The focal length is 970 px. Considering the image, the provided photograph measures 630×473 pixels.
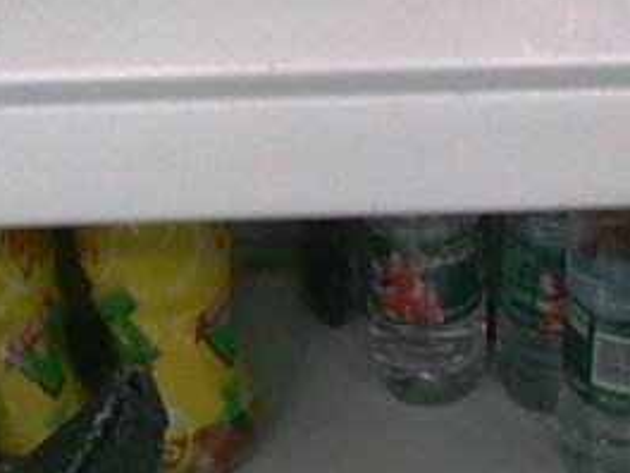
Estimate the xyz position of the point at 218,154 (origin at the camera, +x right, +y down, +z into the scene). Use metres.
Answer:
(-0.022, -0.019, 0.227)

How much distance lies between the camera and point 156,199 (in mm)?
237

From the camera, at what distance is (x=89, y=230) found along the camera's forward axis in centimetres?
42.7

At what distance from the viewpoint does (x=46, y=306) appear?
45.4 cm

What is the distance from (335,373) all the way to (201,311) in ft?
0.477

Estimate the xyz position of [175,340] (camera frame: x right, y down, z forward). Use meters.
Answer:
(-0.061, 0.046, 0.452)

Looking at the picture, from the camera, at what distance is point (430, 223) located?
1.568 ft

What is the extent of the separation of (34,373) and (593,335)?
25.3 cm

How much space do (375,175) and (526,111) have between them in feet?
0.126

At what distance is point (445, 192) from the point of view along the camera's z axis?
8.95 inches

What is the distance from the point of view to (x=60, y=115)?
0.227 metres

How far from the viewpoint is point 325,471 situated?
0.514m

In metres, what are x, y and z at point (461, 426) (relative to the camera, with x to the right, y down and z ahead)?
(0.081, 0.104, 0.528)

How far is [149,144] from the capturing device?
228mm

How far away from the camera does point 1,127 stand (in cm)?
22.9
